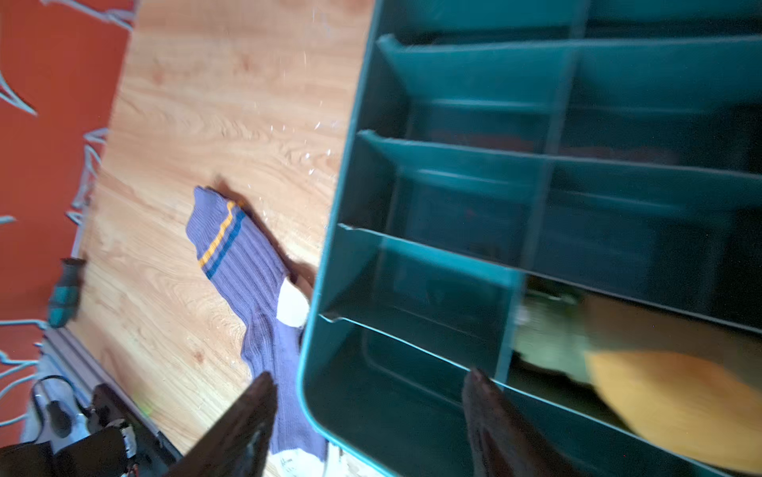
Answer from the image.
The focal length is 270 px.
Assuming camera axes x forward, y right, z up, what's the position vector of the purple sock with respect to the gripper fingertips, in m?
0.207, -0.144, 0.014

